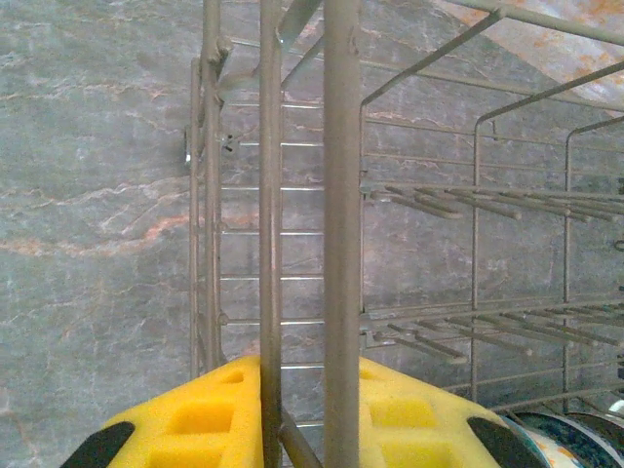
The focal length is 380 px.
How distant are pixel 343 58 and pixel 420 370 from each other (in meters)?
0.332

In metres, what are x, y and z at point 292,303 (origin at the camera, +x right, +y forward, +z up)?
(-0.011, 0.301, -0.054)

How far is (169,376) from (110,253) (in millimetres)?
95

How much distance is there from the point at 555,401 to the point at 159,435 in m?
0.467

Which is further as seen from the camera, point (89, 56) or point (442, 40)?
point (442, 40)

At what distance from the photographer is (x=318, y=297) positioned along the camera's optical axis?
1.011ft

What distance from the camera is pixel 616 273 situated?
436 millimetres

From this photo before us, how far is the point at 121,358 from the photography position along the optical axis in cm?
25.8

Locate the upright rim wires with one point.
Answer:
(341, 195)

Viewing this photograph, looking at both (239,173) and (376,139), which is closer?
(239,173)

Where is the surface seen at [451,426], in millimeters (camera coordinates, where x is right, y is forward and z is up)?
(26, 67, -34)

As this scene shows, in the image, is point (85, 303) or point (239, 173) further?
point (239, 173)

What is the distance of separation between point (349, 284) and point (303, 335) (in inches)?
10.00

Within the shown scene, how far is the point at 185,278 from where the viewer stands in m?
0.274

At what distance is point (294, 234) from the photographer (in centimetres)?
30.2

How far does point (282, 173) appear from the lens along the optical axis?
0.988 feet

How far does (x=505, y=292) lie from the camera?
378mm

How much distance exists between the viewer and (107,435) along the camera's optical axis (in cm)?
6.0
